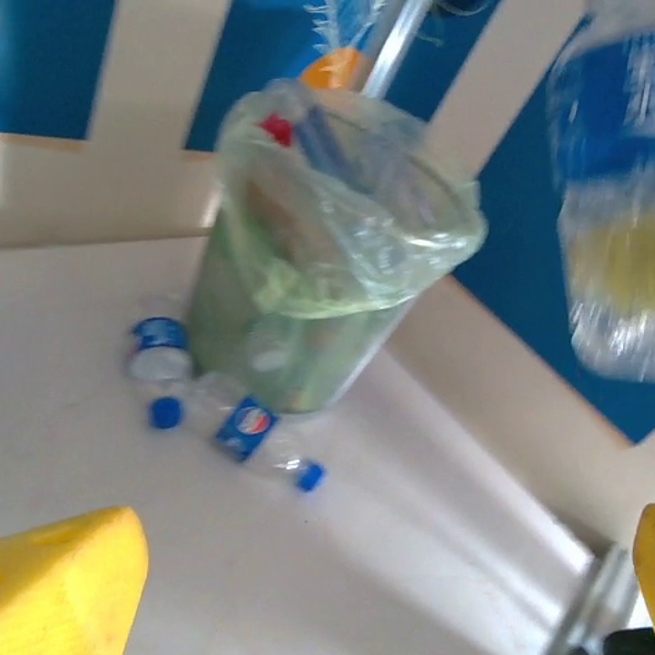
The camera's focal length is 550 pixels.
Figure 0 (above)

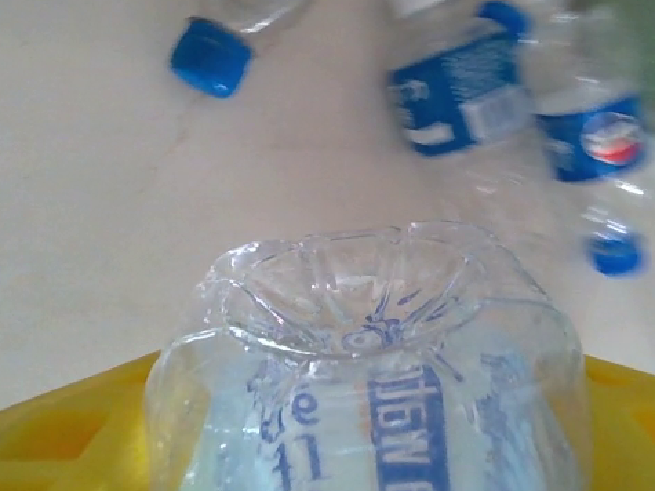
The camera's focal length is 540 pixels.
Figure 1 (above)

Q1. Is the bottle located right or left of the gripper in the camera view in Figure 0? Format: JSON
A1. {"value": "right"}

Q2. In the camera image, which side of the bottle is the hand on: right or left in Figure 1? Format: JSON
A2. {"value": "left"}

